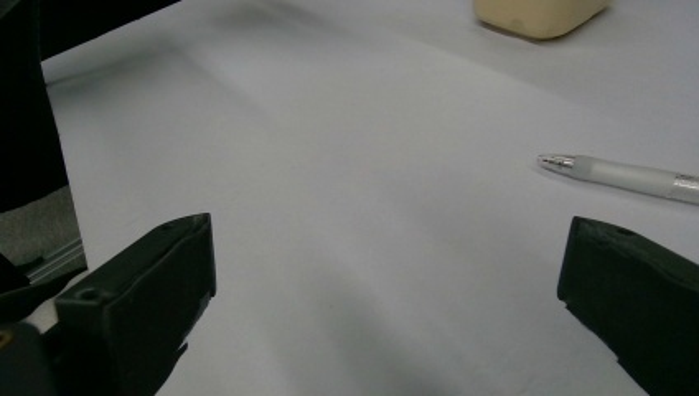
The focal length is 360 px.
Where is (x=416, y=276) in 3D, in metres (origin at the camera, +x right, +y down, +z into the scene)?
(0.031, 0.035, 0.160)

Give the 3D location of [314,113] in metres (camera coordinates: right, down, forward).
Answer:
(-0.024, -0.061, 0.253)

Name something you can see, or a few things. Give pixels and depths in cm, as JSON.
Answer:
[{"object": "pen", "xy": [635, 175], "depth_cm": 16.0}]

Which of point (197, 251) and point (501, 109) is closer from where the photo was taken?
point (197, 251)

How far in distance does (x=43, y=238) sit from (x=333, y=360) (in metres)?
1.35

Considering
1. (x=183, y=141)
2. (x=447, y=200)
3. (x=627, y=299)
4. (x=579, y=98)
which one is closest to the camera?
(x=627, y=299)

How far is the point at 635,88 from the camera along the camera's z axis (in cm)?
19.8

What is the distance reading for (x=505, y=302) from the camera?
144 mm

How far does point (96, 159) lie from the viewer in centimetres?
28.1

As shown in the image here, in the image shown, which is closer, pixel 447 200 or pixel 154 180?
pixel 447 200

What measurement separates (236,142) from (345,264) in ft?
0.43

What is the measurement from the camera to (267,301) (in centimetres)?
17.0

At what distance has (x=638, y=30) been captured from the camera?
0.744ft

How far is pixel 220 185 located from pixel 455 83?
0.552 feet

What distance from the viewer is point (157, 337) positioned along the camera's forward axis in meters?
0.07

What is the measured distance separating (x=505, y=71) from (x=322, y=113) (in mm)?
124

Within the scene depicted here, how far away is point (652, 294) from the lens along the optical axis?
0.06 m

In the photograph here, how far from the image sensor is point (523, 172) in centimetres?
18.1
